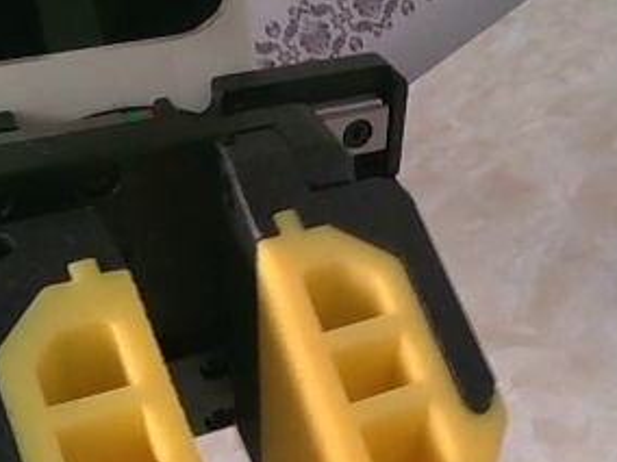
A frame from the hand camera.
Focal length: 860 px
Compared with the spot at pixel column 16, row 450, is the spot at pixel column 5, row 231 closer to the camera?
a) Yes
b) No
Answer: b)
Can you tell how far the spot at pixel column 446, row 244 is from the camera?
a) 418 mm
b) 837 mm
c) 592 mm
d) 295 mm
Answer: c)
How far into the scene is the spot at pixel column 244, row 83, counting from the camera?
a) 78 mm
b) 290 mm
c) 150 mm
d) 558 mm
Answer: c)
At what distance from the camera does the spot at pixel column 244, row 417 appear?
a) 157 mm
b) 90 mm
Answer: a)
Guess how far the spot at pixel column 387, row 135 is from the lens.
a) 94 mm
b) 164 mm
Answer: b)
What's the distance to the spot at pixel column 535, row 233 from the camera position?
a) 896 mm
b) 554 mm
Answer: b)
